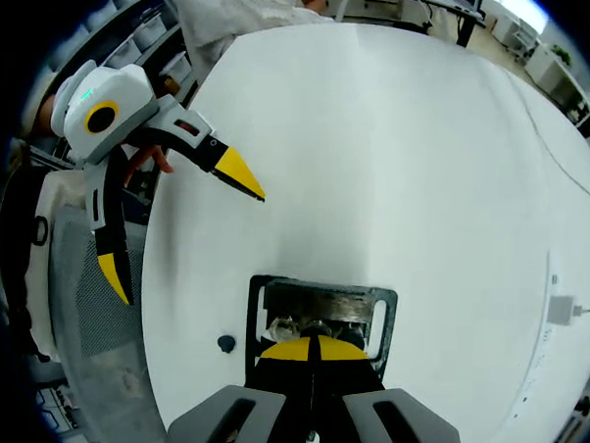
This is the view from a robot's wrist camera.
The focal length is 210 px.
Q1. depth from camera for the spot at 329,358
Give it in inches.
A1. 3 inches

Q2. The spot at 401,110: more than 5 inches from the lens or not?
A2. yes

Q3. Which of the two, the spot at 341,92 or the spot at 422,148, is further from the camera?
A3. the spot at 341,92

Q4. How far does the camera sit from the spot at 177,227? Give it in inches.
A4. 9 inches

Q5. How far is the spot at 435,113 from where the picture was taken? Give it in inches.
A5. 8 inches

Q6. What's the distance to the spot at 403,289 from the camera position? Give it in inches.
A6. 6 inches

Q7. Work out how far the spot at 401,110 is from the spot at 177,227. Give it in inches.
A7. 12 inches

